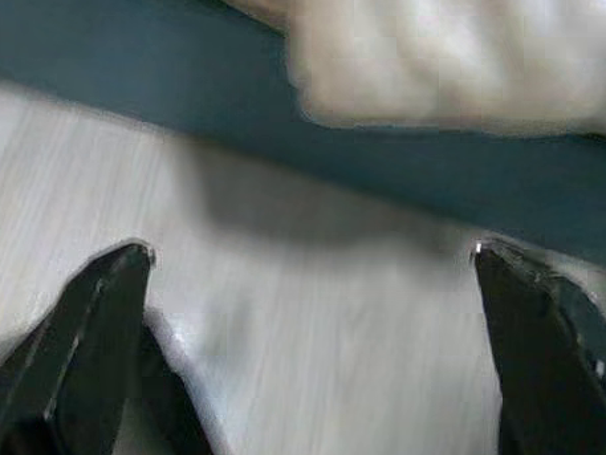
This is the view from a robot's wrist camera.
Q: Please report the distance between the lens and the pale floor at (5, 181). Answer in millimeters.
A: 414
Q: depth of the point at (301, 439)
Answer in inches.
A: 17.2
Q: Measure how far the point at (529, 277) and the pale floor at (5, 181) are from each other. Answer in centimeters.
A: 42.6
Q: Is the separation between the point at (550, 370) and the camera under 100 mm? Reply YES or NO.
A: YES.
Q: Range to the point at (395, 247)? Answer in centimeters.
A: 51.3
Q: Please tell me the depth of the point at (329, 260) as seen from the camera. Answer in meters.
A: 0.488
